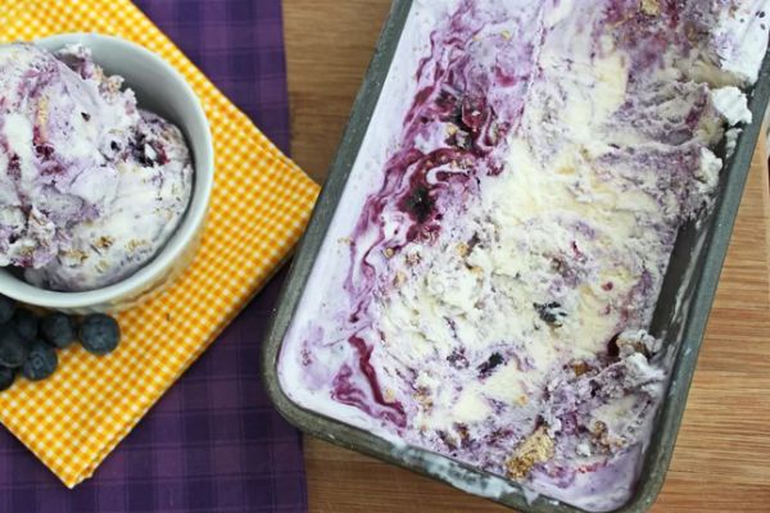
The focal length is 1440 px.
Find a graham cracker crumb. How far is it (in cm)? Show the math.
Pixel: (530, 454)
Opposite edges: (508, 476), (548, 436)
Span in the image = sqrt((548 - 508)^2 + (476 - 436)^2) = 57 px
Actual span ≈ 1.7 cm
Depth = focal length * actual span / span in the image = 1440 * 1.7 / 57 = 42.9 cm
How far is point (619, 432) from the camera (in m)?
0.43
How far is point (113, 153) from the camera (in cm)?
43.8
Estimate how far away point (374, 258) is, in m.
0.45
